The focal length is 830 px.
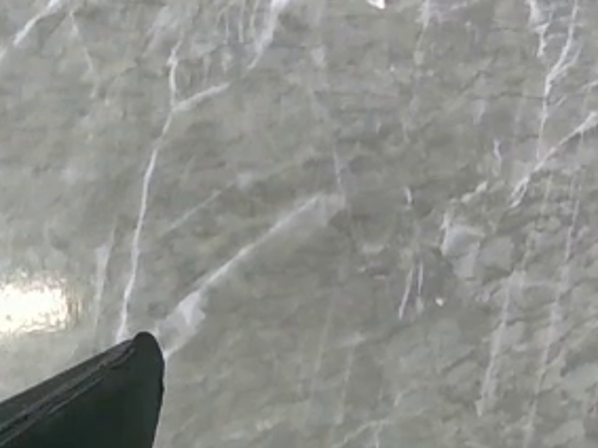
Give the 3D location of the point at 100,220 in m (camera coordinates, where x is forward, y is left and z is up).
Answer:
(0.381, 0.085, 0.001)

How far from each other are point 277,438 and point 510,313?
0.134 m

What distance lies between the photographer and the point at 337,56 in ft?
1.386

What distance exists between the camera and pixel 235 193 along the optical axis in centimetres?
39.6

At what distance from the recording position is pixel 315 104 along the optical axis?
415mm

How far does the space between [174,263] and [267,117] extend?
0.083m

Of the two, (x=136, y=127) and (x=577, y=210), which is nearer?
(x=136, y=127)

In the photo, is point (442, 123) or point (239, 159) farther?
point (442, 123)

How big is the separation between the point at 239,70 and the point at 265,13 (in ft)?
0.109

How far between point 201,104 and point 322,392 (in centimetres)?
14.6

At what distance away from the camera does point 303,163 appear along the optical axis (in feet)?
1.335

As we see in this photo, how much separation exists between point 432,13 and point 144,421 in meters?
0.344

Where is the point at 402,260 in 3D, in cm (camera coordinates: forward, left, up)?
(40.8, -5.2, -1.8)

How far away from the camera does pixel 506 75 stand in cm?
44.3

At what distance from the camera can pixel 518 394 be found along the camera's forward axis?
0.408 m

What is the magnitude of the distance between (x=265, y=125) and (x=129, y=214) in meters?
0.076

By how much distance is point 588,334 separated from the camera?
0.423 meters

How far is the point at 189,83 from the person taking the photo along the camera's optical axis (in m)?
0.402

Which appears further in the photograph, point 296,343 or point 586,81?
point 586,81

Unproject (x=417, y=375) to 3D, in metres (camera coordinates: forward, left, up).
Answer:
(0.398, -0.058, -0.074)

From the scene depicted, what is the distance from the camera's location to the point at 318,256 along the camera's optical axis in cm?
39.9
